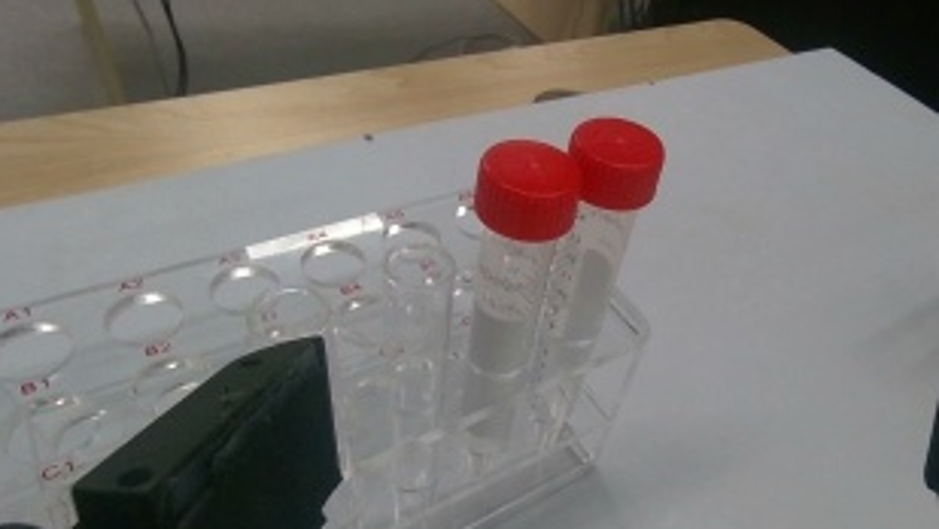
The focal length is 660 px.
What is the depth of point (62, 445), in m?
0.137
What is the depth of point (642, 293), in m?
0.305
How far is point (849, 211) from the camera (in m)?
0.379
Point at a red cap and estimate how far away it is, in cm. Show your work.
Pixel: (527, 174)
Endpoints: (479, 182), (575, 198)
Size in the image = sqrt((575 - 479)^2 + (198 - 182)^2) = 97 px
True size: about 1.9 cm
Depth = focal length * true size / size in the image = 660 * 1.9 / 97 = 12.9 cm
